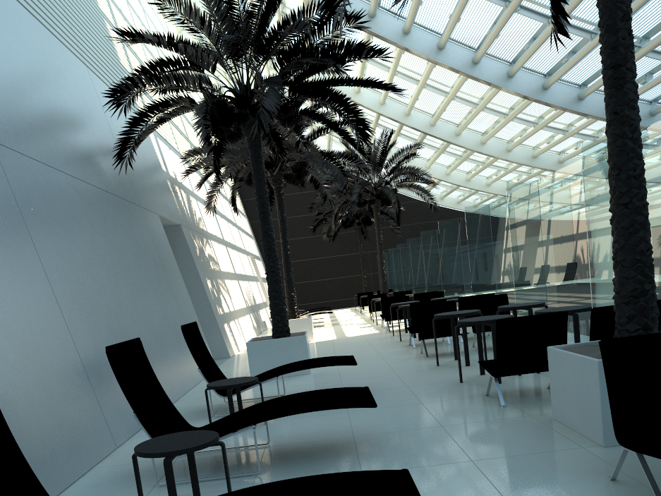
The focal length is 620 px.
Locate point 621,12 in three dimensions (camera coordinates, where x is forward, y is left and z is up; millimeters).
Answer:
(5041, -2167, 1719)

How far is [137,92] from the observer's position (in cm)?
1046

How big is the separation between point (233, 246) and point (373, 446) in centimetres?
1892

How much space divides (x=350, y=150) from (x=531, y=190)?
14429 millimetres

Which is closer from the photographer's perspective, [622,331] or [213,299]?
[622,331]

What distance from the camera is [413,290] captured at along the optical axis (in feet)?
70.2

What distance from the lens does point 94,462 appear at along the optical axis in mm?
5480

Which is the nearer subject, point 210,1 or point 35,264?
point 35,264

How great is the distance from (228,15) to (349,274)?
25.9 metres

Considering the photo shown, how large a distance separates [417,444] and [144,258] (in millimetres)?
6570

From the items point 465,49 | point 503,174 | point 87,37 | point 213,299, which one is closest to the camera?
point 87,37

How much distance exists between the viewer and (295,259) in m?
35.3

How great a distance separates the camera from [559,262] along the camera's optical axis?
372 inches

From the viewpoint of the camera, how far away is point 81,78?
10734 mm

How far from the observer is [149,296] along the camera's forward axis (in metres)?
9.58

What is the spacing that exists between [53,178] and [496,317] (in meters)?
5.59

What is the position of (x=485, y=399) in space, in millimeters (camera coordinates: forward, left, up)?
(6413, -1660, -1604)

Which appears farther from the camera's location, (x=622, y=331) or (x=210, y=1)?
(x=210, y=1)

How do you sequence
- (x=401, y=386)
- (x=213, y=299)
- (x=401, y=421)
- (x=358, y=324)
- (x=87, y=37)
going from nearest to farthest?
(x=401, y=421) → (x=401, y=386) → (x=87, y=37) → (x=213, y=299) → (x=358, y=324)

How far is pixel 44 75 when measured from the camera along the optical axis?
8808 mm

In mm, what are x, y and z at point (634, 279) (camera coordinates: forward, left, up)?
(4860, -2364, -247)

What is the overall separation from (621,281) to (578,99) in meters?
13.3

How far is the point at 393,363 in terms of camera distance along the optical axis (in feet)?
32.9
